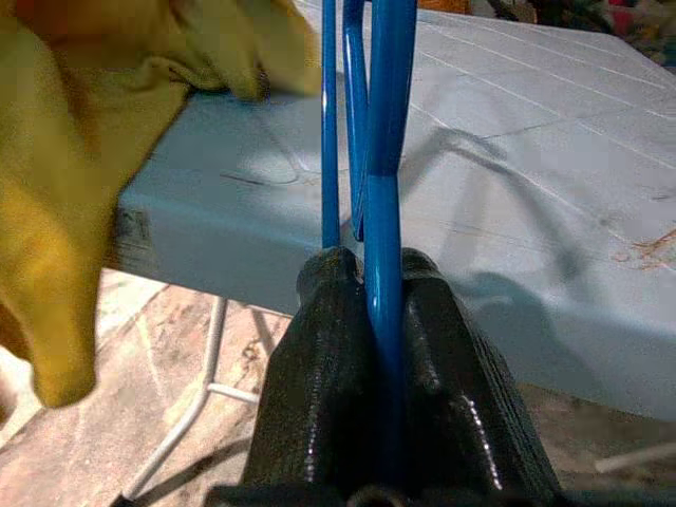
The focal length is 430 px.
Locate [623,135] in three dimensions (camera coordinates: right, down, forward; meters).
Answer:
(0.203, -0.081, 0.298)

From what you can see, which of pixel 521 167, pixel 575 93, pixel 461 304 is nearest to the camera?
pixel 461 304

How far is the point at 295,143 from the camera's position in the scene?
21.6cm

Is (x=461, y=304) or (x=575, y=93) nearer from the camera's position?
(x=461, y=304)

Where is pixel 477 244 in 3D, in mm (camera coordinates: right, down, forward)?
(55, -2, 165)

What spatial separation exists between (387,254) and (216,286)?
119 millimetres

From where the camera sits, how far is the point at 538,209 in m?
0.192

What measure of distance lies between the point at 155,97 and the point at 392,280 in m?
0.203

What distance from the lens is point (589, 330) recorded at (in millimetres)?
141

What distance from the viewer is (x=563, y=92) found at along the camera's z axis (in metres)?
0.378

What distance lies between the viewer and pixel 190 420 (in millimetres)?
755

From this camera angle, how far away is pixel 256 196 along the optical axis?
176 mm

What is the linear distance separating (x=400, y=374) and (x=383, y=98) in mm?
46

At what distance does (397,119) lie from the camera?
0.075 meters

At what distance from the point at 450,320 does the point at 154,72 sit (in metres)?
0.230

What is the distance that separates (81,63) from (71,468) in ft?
2.698

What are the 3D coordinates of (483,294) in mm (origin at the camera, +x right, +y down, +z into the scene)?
(50, 15, 144)

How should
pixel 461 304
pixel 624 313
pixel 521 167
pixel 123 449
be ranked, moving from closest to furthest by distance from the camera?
pixel 461 304, pixel 624 313, pixel 521 167, pixel 123 449

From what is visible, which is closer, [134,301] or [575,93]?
[575,93]

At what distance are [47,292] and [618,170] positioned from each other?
0.947 feet

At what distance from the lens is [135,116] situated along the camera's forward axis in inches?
8.24

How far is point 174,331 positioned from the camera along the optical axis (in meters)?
1.027
